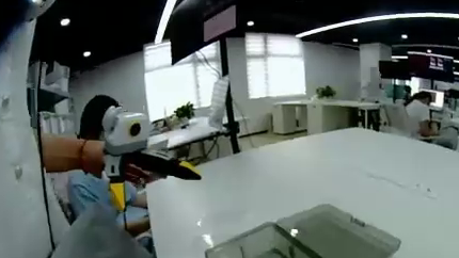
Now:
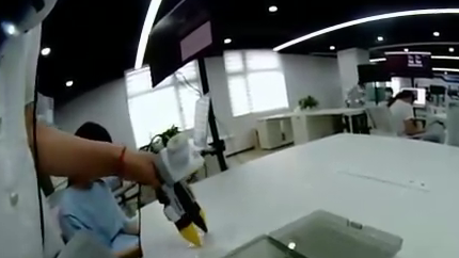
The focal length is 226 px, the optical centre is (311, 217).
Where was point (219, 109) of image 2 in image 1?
[236, 90]
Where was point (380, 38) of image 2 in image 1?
[404, 36]
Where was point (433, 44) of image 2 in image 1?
[457, 48]
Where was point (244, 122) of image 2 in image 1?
[260, 105]
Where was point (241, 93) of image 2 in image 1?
[260, 76]
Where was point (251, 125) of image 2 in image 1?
[266, 109]
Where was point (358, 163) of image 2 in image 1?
[368, 160]
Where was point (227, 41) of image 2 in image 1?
[250, 23]
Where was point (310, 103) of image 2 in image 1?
[327, 93]
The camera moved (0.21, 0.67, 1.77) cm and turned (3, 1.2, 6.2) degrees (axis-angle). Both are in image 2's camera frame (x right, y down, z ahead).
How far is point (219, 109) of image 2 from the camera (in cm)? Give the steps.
Match in image 1: (236, 90)
Lens distortion: too large to triangulate
Depth ~ 442.4 cm
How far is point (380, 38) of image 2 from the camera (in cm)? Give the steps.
Match in image 1: (404, 36)
Lens distortion: too large to triangulate
Depth ~ 421.5 cm
